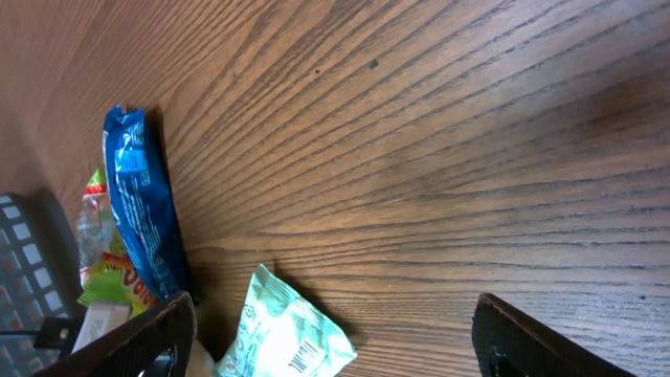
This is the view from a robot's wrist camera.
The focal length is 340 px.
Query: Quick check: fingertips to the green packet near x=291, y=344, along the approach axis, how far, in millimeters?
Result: 83 mm
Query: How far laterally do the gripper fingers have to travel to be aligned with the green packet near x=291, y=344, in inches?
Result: 1.0 in left
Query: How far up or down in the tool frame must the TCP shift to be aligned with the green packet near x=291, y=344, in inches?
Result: 4.3 in down
